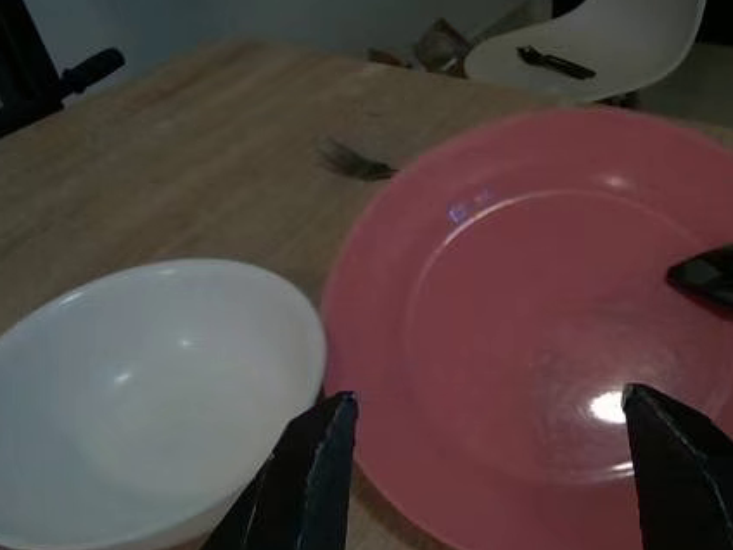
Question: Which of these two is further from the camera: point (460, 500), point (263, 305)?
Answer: point (263, 305)

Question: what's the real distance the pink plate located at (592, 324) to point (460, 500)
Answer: 10.8 cm

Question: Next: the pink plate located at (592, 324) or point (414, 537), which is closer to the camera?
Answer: point (414, 537)

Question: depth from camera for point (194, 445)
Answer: 32.1 cm

